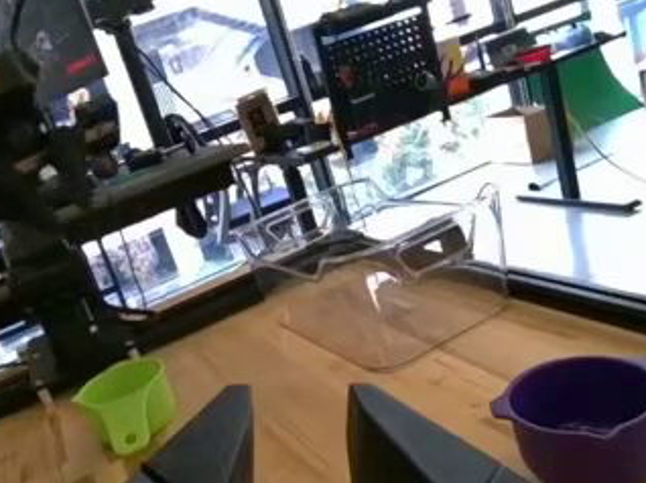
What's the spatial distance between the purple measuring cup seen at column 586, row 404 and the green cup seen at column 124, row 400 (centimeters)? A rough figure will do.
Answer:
about 34 cm
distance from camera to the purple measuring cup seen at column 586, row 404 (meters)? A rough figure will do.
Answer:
about 0.37 m
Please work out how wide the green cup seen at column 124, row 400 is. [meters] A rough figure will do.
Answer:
about 0.07 m
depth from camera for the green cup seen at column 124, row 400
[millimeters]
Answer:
about 540 mm
